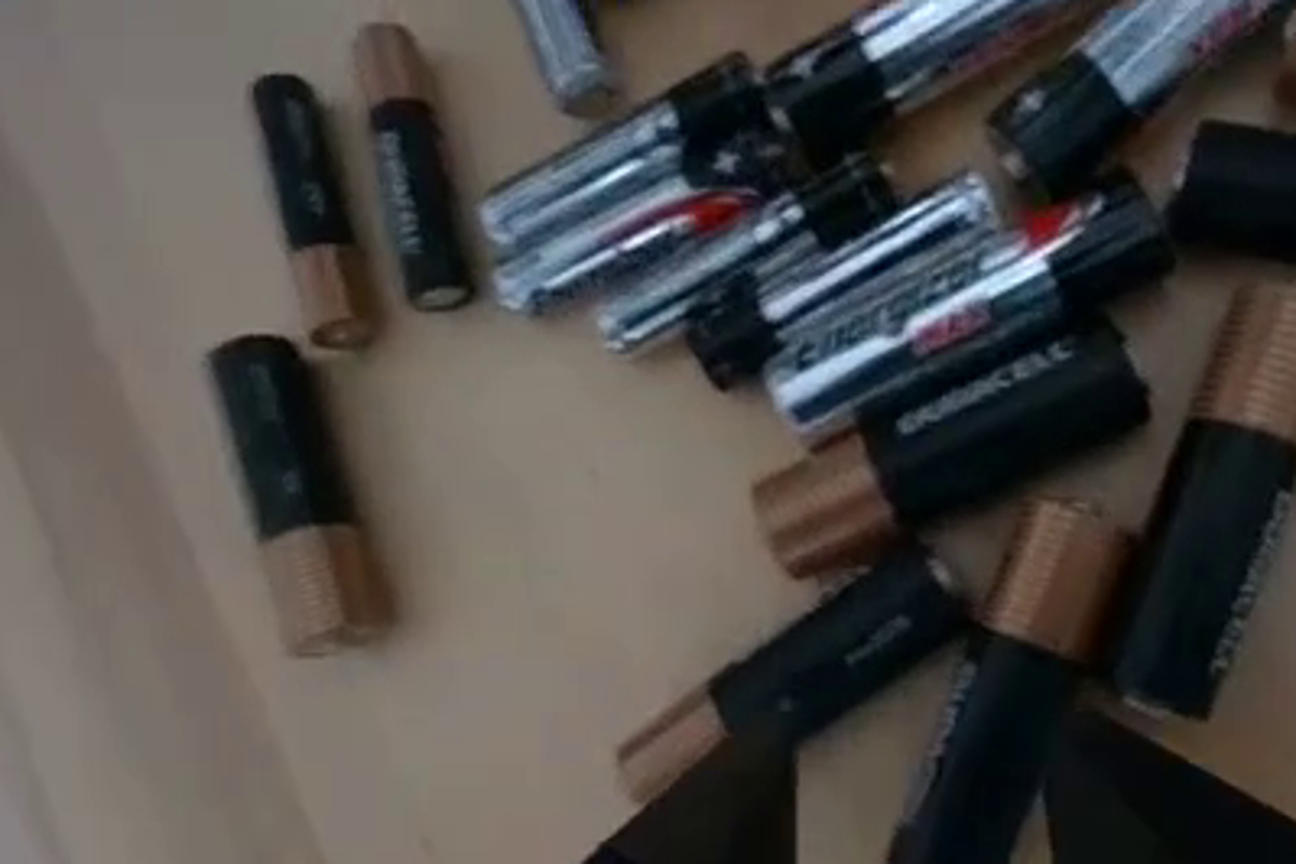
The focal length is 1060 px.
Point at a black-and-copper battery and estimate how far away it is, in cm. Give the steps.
Position in the image: (326, 583)
Opposite edges: (259, 336), (342, 647)
Size in the image = sqrt((342 - 259)^2 + (647 - 336)^2) = 322 px
Actual size ≈ 4.9 cm
Depth = focal length * actual size / size in the image = 1060 * 4.9 / 322 = 16.1 cm
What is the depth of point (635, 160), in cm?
14.4
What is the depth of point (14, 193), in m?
0.19
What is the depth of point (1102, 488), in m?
0.13
